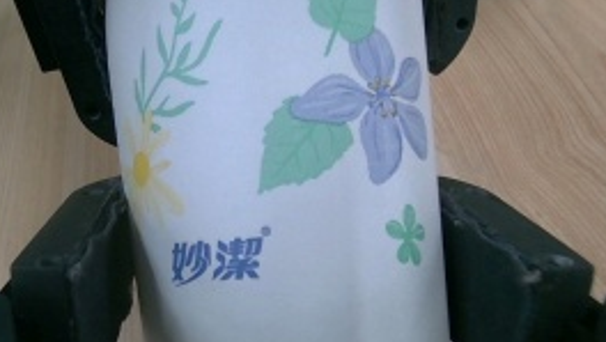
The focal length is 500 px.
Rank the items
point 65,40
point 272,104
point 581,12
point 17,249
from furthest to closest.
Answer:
point 581,12, point 17,249, point 65,40, point 272,104

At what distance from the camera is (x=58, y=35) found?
0.287 ft

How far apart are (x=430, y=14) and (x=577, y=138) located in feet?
0.491

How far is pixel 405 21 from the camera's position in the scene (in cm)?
7.7

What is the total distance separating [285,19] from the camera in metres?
0.068

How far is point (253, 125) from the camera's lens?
0.223 feet

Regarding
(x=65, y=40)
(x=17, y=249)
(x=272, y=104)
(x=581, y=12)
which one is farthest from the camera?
(x=581, y=12)

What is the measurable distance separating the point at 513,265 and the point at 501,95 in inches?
7.75

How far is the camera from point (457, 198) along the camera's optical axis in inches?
3.57

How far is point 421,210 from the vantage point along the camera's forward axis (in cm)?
7.7

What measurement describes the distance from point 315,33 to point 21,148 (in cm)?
24.0

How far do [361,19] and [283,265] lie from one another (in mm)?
36

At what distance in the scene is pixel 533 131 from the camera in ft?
0.774

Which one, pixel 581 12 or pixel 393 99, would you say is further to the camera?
pixel 581 12

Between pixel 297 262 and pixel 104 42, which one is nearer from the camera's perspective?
pixel 297 262

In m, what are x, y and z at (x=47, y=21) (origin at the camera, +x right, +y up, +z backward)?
(-0.046, 0.027, -0.086)

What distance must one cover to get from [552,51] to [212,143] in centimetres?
24.9

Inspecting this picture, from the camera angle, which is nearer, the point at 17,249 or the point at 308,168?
the point at 308,168

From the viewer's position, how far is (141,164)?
7.4cm

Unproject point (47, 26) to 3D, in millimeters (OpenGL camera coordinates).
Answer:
(-47, 27, -87)

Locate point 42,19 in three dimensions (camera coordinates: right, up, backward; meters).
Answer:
(-0.047, 0.028, -0.086)

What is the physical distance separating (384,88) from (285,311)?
0.034 meters

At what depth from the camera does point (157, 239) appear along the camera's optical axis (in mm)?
75
